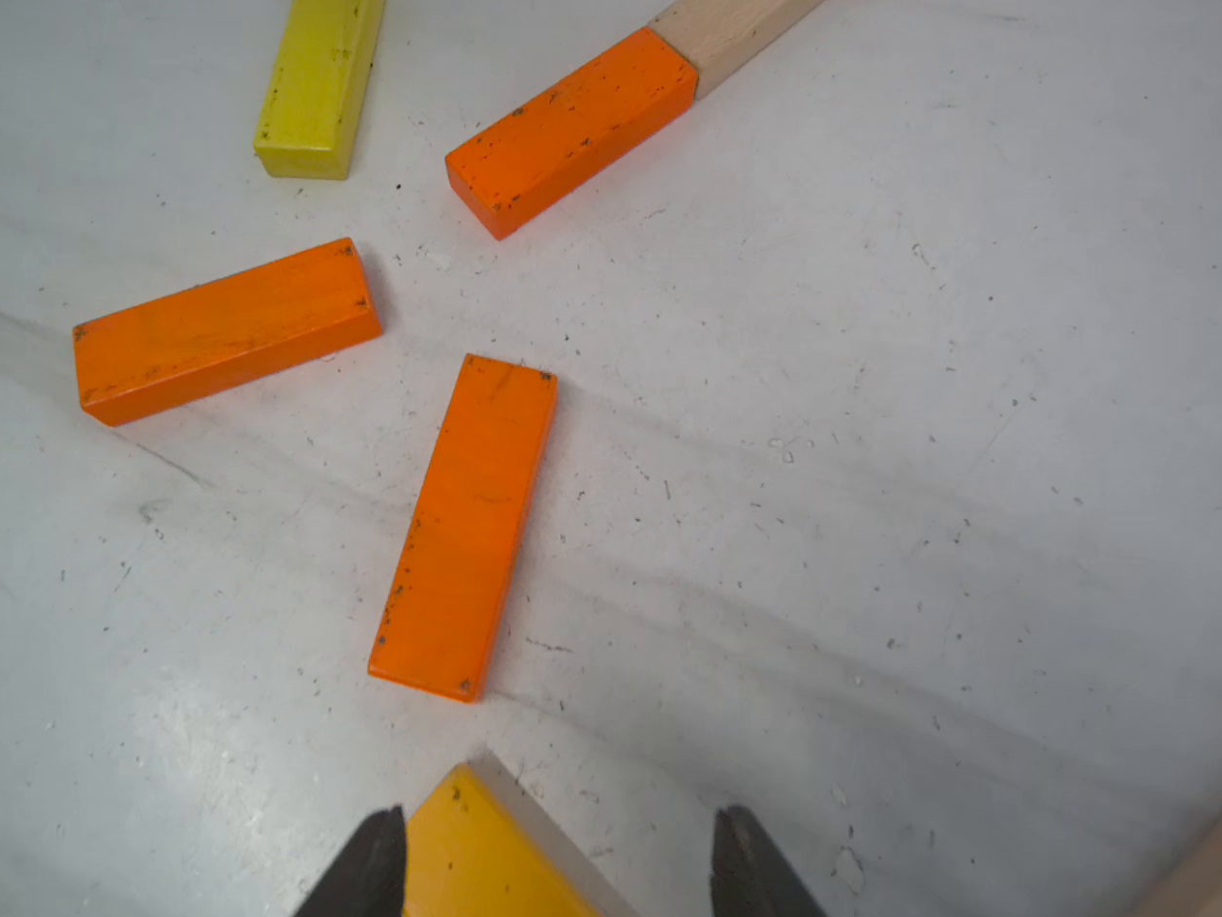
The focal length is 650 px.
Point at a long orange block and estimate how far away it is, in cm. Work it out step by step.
Position in the image: (211, 337)
Endpoints: (79, 381), (367, 287)
Size in the image = sqrt((367 - 79)^2 + (381 - 287)^2) = 303 px
Real size ≈ 8.7 cm
Depth = focal length * real size / size in the image = 650 * 8.7 / 303 = 18.7 cm
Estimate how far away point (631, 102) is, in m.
0.22
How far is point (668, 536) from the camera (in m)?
0.19
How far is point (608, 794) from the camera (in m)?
0.17
